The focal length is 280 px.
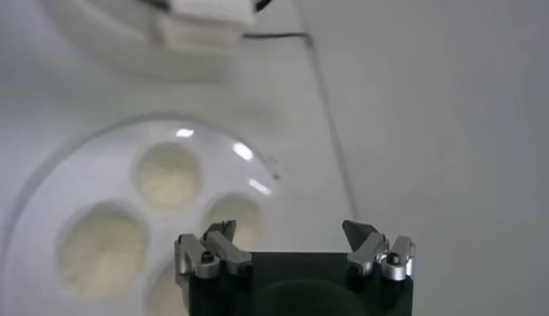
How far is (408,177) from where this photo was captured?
17.17 inches

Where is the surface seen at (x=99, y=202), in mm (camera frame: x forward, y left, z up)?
(303, 194, -47)

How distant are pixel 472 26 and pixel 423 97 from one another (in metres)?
0.103

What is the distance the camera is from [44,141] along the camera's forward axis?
0.307 metres

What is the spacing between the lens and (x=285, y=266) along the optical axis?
153 millimetres

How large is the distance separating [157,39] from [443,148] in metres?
0.426

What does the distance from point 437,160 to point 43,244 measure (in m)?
0.485

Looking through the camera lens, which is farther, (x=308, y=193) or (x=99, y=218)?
(x=308, y=193)

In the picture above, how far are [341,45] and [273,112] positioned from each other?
8.98 inches

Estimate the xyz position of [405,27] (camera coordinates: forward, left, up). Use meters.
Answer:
(0.437, -0.200, 0.207)

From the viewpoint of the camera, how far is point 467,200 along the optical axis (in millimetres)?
359

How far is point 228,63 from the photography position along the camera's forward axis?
1.412 feet

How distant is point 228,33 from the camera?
1.129 ft

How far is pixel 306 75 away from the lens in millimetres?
495

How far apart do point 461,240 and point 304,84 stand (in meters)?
0.329

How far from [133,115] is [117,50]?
104 millimetres

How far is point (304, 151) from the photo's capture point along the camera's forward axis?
1.483ft

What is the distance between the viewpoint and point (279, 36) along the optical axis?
1.602 feet

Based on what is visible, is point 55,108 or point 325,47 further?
point 325,47

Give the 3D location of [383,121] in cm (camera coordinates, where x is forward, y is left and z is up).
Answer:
(48.5, -18.2, 6.5)

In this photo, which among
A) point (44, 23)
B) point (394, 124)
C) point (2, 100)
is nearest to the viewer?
point (2, 100)

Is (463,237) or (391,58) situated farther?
(391,58)

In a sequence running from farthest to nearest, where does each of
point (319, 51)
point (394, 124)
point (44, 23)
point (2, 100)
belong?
point (319, 51), point (394, 124), point (44, 23), point (2, 100)
